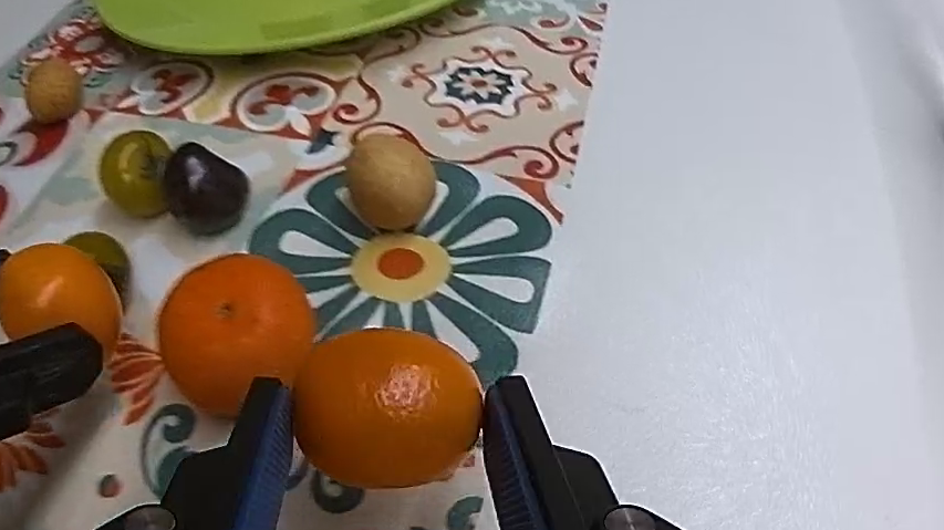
<question>If the goal is to get the dark fruit at 201,185 farther from the photo's vertical midline, should I tap its right or left side?
A: left
B: right</question>
<answer>B: right</answer>
<question>If a radar at the camera scanned the scene, which of the dark fruit at 201,185 or the orange at 386,409 would give the longer echo delay?
A: the dark fruit
B: the orange</question>
<answer>A: the dark fruit</answer>
<question>If the arm reached for the image centre instead of the dark fruit at 201,185, which way would it need to shift to reach the dark fruit at 201,185, right or left?
A: left
B: right</question>
<answer>A: left</answer>
